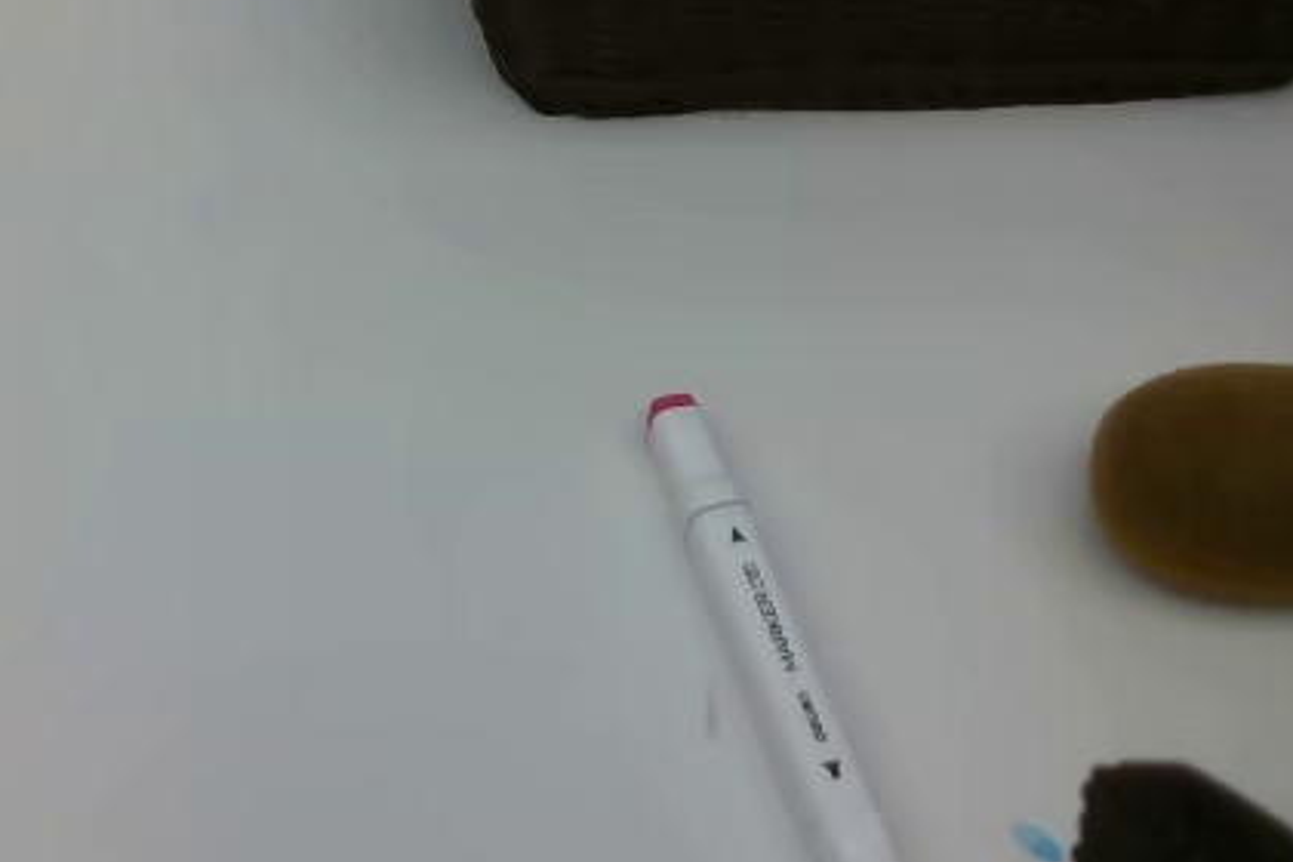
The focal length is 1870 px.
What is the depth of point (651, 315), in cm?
50.0
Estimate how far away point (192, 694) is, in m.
0.421
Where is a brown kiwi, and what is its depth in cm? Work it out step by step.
Pixel: (1232, 469)
Edges: (1231, 367), (1231, 601)
Size in pixels = 601 - 367 = 234 px
True size ≈ 5.7 cm
Distance = focal length * true size / size in pixels = 1870 * 5.7 / 234 = 45.6 cm
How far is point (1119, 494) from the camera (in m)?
0.431
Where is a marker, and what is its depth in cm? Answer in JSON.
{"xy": [851, 845], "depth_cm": 38.2}
